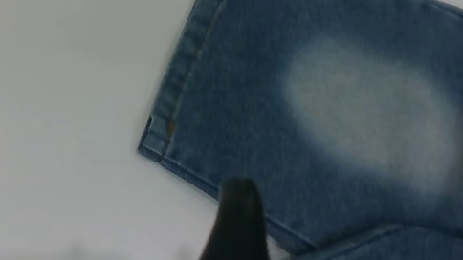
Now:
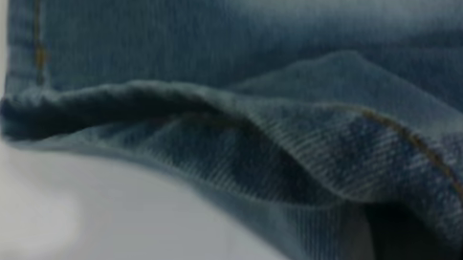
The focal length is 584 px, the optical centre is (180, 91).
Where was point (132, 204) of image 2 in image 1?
[197, 251]
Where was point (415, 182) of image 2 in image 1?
moved
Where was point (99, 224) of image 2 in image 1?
[171, 257]
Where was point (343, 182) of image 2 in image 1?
moved
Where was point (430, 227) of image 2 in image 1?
on the gripper
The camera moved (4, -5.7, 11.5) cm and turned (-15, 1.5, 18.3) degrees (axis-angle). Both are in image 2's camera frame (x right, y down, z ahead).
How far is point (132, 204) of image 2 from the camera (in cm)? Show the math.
Match in image 1: (197, 251)
Lens distortion: small
Corrected for the turn = (197, 251) rotated by (15, -1.5, -18.3) degrees = (205, 86)
Parallax in y = 86 - 204 = -118 px
Pixels from centre = 86 - 91 = -5 px
Depth = (focal length · move down - pixels from centre · move ahead) / parallax = (584 · (-5.7) - (-5) · 11.5) / (-118) = (-3328.8 - (-57.5)) / (-118) = -3271.3 / (-118) = 27.7 cm
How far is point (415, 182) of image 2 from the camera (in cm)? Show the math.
Match in image 1: it moved, so can't triangulate
Depth by eye ≈ 11.5 cm
